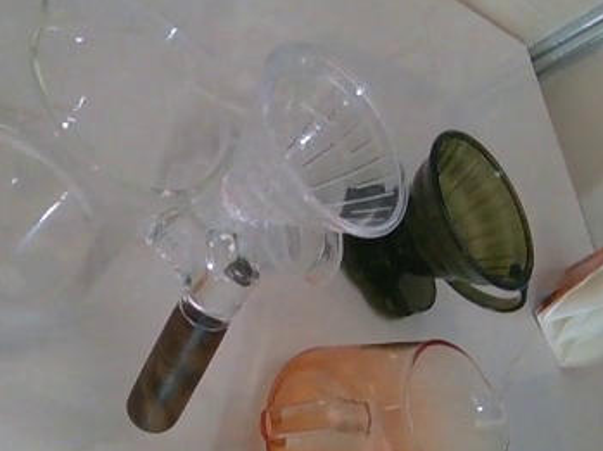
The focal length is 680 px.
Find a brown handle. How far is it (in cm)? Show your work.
Position in the image: (187, 344)
Endpoints: (149, 357), (198, 383)
Size in pixels = sqrt((198 - 149)^2 + (383 - 357)^2) = 55 px
Actual size: about 2.0 cm
Depth = focal length * actual size / size in pixels = 680 * 2.0 / 55 = 24.7 cm
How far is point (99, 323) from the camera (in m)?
0.308
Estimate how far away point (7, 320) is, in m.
0.280
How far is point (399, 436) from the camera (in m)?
0.289
